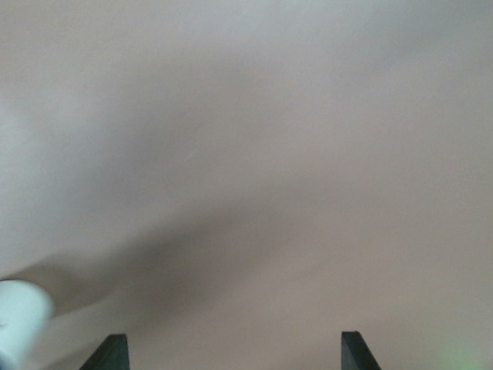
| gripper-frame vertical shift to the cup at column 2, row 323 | 8.1 cm down |
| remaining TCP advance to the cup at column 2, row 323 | 19.0 cm |
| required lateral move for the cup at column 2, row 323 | left |
